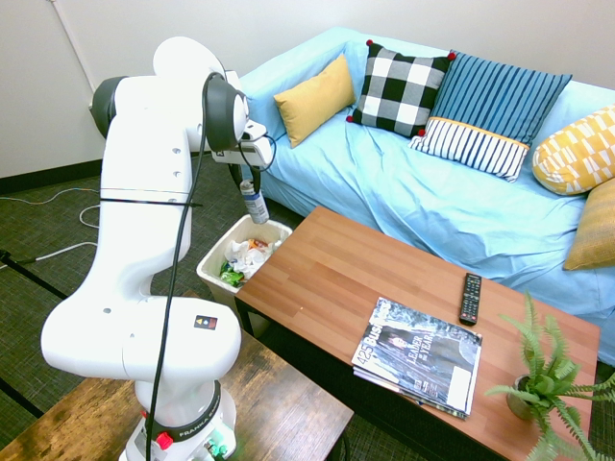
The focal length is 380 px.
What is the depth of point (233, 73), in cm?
96.5
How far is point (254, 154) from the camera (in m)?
1.050
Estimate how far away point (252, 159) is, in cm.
106.5
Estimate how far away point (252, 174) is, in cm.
110.5
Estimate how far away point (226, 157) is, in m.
1.111
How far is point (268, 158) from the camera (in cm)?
105.4
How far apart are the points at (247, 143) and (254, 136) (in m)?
0.034
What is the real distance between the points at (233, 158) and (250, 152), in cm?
7.1
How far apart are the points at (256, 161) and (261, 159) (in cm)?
2.4
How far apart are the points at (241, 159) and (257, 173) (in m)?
0.060
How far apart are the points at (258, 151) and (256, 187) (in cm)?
13.7
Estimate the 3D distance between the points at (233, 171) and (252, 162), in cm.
9.4
